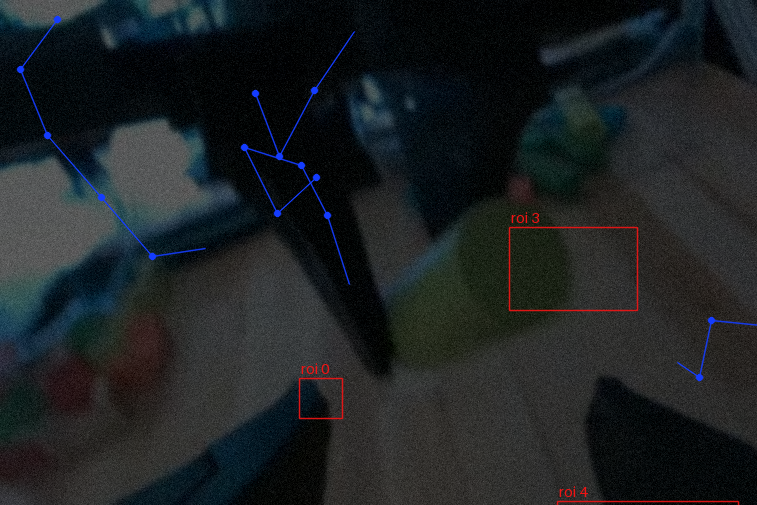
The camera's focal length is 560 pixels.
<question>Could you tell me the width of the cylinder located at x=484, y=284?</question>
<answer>Around 2.7 centimeters across.</answer>
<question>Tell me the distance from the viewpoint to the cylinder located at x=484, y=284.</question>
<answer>That's 11.8 centimeters.</answer>
